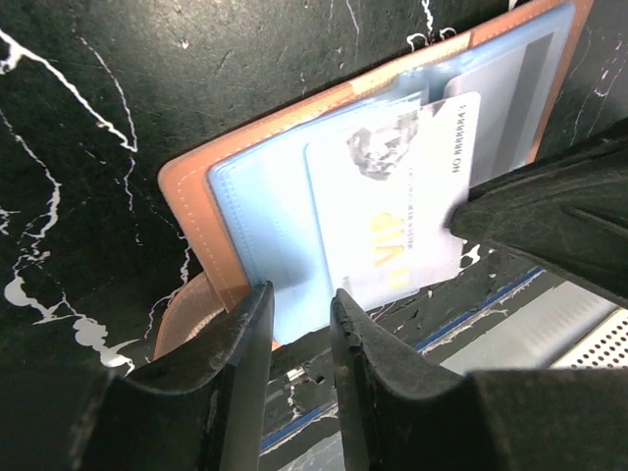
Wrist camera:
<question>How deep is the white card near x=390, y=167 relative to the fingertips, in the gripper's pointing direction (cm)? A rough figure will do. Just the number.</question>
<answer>2</answer>
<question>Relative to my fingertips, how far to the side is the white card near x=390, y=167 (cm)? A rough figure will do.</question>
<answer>right: 3</answer>
